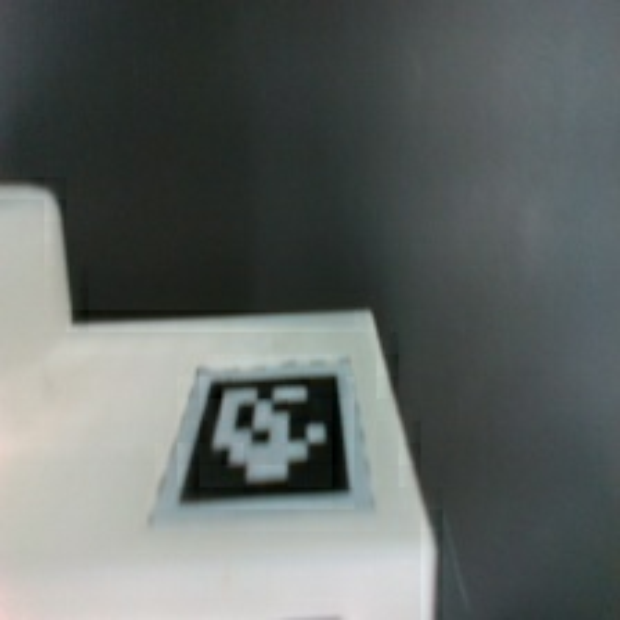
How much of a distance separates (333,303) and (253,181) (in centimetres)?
2.8

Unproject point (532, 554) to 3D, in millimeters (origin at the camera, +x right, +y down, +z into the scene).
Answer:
(68, 44, 137)

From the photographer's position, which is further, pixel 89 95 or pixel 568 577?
pixel 568 577

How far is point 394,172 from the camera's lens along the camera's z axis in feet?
0.370

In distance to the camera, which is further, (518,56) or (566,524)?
(566,524)

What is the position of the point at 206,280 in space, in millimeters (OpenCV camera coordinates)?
(-28, -4, 112)

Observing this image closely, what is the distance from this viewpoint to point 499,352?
12.5 centimetres

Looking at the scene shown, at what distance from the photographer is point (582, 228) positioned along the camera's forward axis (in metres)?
0.121

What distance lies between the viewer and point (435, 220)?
116mm

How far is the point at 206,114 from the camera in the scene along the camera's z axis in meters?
0.106

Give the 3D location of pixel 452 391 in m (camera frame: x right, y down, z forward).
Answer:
(0.039, 0.014, 0.125)

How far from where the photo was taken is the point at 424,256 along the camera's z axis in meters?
0.117

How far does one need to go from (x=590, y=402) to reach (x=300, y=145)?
0.097 metres

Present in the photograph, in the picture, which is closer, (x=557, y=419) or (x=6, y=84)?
(x=6, y=84)

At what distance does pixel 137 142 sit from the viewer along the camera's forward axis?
0.105 m

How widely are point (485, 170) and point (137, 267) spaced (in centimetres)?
9.1

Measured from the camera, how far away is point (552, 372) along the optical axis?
12.7cm

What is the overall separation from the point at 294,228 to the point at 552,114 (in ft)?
0.228

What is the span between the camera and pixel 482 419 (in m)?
0.127

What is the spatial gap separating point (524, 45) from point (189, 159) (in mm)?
86

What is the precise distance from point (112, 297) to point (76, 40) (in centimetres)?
3.5
